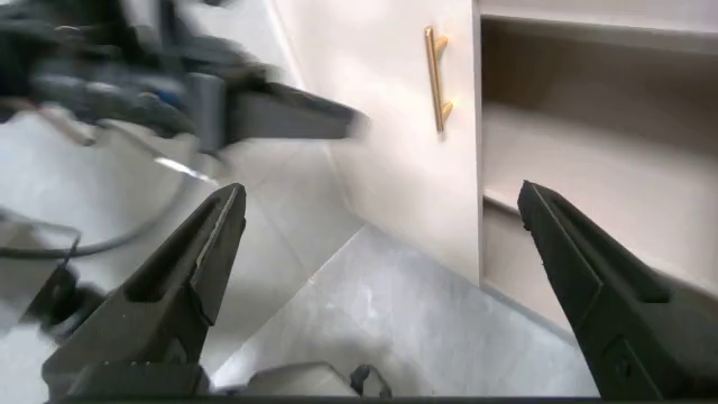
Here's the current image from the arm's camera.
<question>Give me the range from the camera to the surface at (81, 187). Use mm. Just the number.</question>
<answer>595</answer>
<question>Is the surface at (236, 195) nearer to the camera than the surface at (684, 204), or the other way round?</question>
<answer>surface at (236, 195)</answer>
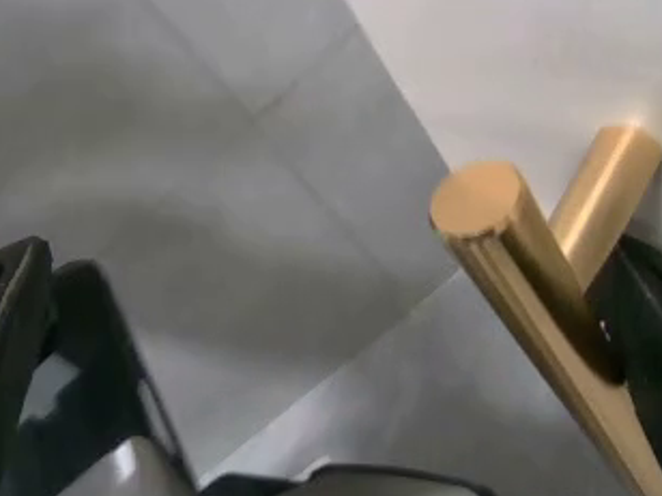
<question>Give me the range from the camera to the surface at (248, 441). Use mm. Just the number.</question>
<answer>984</answer>
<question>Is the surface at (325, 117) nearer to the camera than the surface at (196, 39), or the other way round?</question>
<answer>surface at (196, 39)</answer>
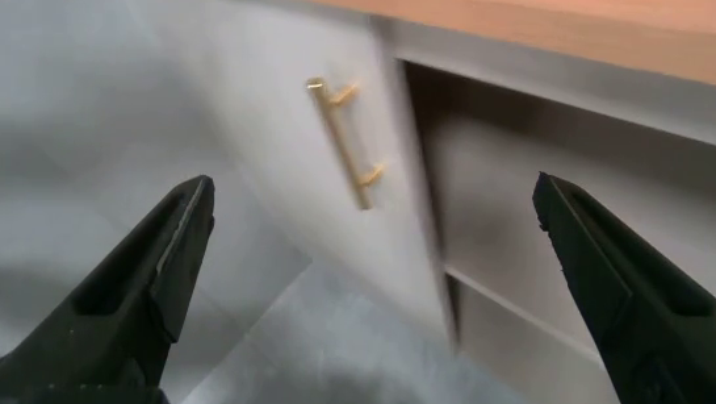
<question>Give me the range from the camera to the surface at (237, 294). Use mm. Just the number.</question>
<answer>910</answer>
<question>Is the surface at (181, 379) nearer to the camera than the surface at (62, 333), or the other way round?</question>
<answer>surface at (62, 333)</answer>
